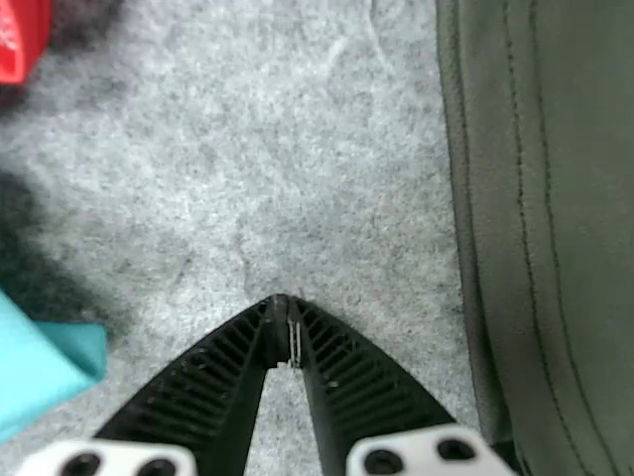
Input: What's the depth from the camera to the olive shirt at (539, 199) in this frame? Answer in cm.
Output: ~12.7 centimeters
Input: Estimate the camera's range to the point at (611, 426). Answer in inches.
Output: ~5.3 inches
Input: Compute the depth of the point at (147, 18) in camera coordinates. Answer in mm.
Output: ~125 millimeters
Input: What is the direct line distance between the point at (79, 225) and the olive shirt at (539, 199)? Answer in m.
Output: ~0.133 meters
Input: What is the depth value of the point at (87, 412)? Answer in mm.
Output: ~148 millimeters
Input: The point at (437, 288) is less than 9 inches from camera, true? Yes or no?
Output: yes
